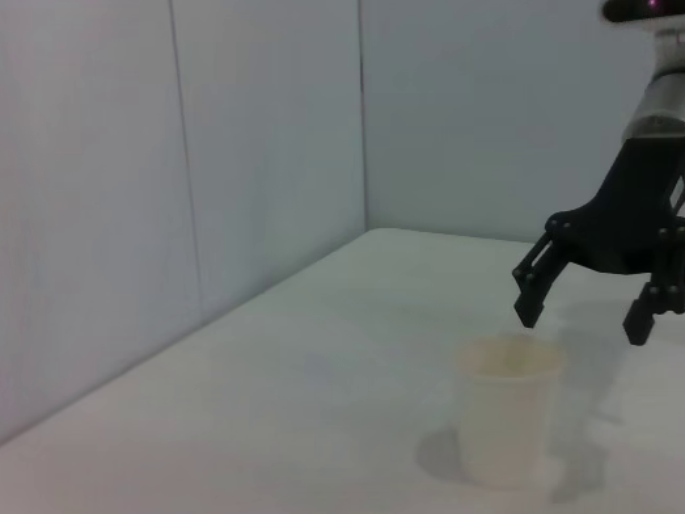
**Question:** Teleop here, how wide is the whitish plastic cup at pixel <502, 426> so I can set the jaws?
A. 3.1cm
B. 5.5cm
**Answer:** B

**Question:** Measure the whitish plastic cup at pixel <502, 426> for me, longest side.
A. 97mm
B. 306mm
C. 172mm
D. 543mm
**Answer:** A

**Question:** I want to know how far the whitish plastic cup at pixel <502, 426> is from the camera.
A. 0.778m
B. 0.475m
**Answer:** B

